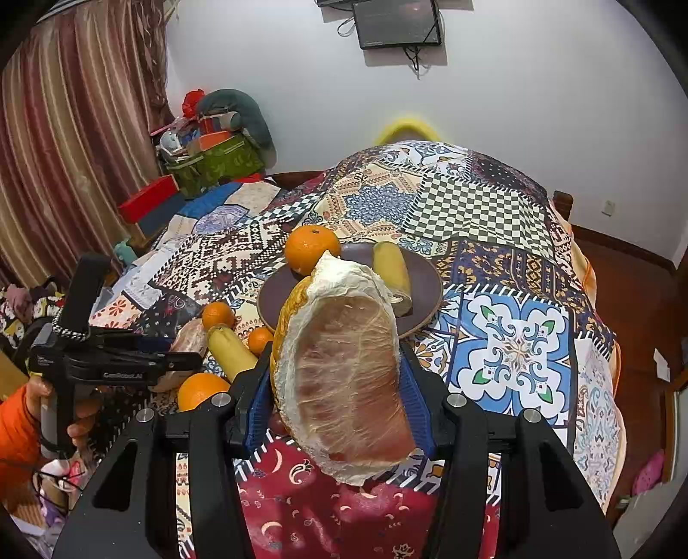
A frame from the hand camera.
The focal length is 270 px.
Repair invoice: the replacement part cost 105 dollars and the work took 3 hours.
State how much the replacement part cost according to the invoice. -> The replacement part cost 105 dollars.
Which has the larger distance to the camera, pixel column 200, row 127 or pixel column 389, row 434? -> Pixel column 200, row 127 is farther.
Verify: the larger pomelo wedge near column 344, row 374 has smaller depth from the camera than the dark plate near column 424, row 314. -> Yes
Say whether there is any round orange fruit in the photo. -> Yes, there is.
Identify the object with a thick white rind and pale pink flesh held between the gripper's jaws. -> It is a large piece of peeled citrus fruit that looks like pomelo.
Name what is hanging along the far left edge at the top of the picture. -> A striped curtain
